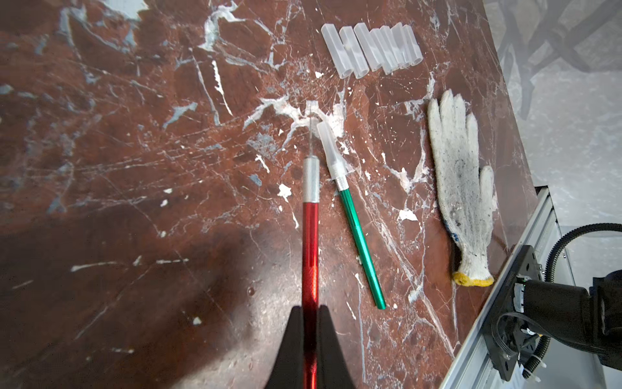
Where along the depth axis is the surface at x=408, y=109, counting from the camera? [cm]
23.5 centimetres
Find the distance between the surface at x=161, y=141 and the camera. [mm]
113 millimetres
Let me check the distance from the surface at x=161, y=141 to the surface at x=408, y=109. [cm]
22.8 centimetres
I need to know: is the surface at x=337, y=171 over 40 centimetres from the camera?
no
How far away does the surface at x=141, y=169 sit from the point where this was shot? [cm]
10.8 centimetres
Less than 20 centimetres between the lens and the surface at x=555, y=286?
no
